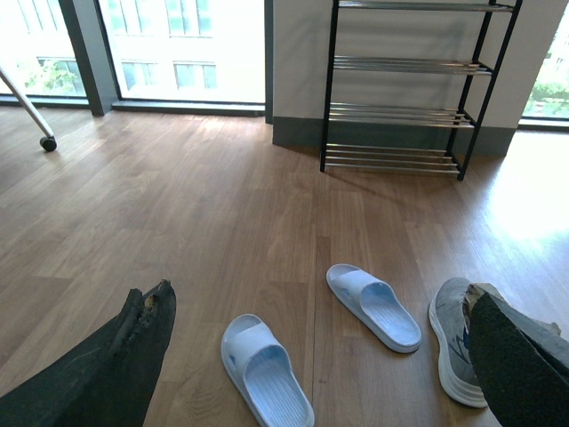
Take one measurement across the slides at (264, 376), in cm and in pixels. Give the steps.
Actual size ≈ 9.4 cm
Edge pixels: (239, 390), (291, 363)
Size in the image = √((291 - 239)² + (390 - 363)²) = 59 px
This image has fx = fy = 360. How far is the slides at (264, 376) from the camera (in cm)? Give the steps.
Depth = focal length × actual size / size in the image = 360 × 9.4 / 59 = 57.4 cm
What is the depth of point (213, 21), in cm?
177.1
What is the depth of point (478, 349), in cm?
9.1
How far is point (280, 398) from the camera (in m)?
0.551
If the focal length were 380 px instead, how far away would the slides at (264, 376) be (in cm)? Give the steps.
Depth = focal length × actual size / size in the image = 380 × 9.4 / 59 = 60.5 cm
